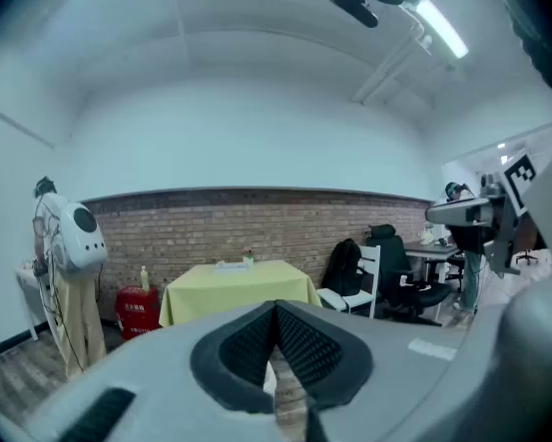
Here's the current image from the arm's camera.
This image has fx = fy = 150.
[request] From where this photo was taken, how far away is the surface at [256, 91] in meters?
[reply] Roughly 1.40 m
[request] From where this photo was taken, how far away is the surface at [397, 209] in meters?
[reply] Roughly 1.82 m
[request] From where this photo was taken, how far away is the surface at [205, 94] in meters?
[reply] Roughly 1.26 m
[request] From where this photo was taken, how far away is the surface at [295, 183] in meters?
[reply] Roughly 1.36 m
[request] From where this photo was taken, how far away is the surface at [225, 223] in meters?
[reply] Roughly 1.32 m
[request] From where this photo was taken, how far away is the surface at [371, 299] in meters?
[reply] Roughly 1.04 m
[request] What's the camera's distance to the surface at [383, 210] in meters?
[reply] Roughly 1.75 m
